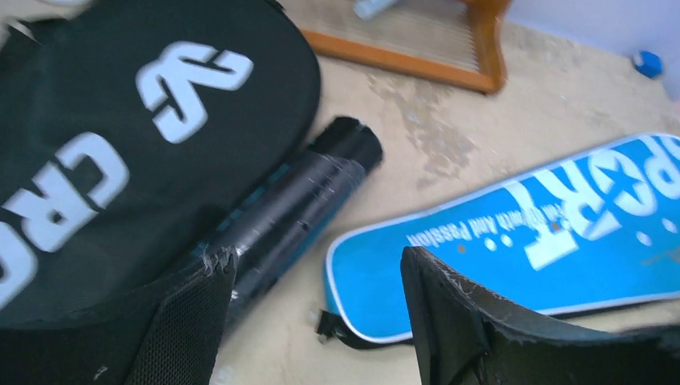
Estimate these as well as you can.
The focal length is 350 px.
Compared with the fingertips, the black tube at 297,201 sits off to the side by 3.0 centimeters to the left.
